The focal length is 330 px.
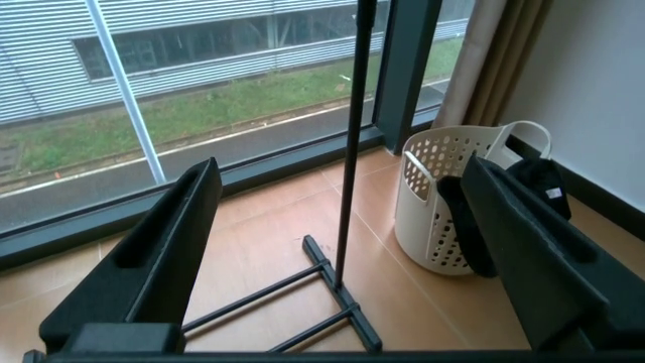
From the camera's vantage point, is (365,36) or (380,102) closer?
(365,36)

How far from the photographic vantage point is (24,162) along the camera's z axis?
913 millimetres

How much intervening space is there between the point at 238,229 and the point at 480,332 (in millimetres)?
783

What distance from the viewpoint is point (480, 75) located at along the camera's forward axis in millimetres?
1217

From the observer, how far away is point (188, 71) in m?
0.987

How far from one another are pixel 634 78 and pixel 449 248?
0.844 metres

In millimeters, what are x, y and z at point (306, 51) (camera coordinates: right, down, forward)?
(-40, -451, 1145)

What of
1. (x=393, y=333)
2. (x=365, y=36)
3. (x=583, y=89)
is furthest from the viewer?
(x=583, y=89)

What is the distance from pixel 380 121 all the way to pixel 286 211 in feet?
1.981

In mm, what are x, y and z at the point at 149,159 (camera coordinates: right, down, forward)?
(-559, -70, 1083)

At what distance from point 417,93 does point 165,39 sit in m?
0.895

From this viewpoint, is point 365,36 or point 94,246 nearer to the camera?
point 365,36

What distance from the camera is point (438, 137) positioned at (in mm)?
1064

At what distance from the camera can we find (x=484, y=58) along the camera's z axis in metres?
1.156

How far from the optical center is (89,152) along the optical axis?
0.980 metres

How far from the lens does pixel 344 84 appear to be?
4.282ft

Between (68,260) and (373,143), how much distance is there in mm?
1184

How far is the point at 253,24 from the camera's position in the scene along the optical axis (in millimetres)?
1004

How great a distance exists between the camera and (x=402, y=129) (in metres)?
1.365

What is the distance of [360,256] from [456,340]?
348mm

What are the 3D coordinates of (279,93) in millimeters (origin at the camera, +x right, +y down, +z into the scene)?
(-139, -315, 1180)

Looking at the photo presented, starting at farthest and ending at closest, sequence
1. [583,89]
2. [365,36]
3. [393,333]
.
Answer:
[583,89] → [393,333] → [365,36]
